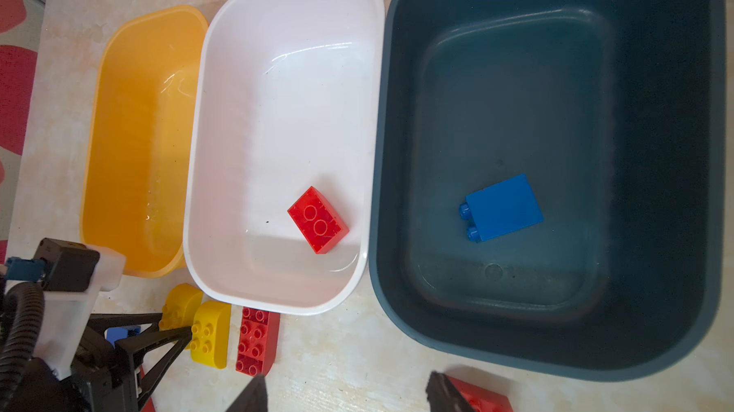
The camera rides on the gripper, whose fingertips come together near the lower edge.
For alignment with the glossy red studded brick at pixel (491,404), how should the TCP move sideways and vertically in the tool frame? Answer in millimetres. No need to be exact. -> 102 mm to the right, 99 mm down
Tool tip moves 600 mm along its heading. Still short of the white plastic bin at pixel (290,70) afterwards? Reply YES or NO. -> NO
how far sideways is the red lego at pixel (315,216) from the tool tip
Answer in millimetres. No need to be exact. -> 26 mm to the left
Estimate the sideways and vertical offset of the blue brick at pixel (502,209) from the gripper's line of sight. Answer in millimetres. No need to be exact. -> 104 mm to the right, 19 mm up
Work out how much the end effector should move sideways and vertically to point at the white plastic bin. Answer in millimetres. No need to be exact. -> 55 mm to the left, 101 mm up
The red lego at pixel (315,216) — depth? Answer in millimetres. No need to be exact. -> ~241 mm
